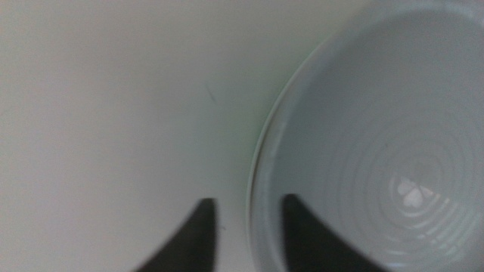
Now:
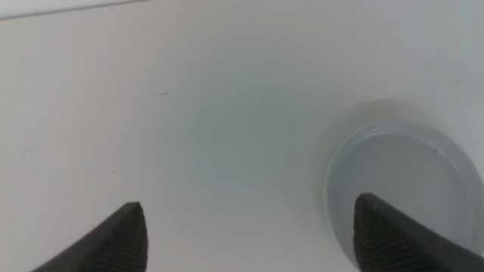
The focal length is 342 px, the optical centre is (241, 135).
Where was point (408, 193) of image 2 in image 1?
[436, 145]
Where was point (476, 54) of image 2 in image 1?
out of view
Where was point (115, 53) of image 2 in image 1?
out of view
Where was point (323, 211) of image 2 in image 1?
[257, 218]
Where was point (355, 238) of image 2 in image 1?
on the gripper
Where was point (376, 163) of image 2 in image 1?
[377, 89]
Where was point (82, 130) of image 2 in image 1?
out of view
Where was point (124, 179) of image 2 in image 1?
out of view
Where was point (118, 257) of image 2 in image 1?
on the gripper
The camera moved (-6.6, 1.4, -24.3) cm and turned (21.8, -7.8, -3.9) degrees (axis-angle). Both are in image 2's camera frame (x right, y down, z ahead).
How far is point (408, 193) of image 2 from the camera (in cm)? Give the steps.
In image 1: (436, 145)
Lens distortion: small
Without the rotation = (436, 145) rotated by (-21.8, 7.8, 3.9) degrees = (523, 311)
Parallax in y = 311 − 193 = 118 px
Pixels from centre = 311 − 135 = 176 px
Depth = (focal length × move down − pixels from centre × move ahead) ÷ parallax = (342 × 1.4 − 176 × (-24.3)) ÷ 118 = (478.8 − (-4276.8)) ÷ 118 = 4755.6 ÷ 118 = 40.3 cm
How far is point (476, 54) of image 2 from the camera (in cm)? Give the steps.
In image 1: out of view, so can't triangulate
Depth by eye ≈ 47.5 cm
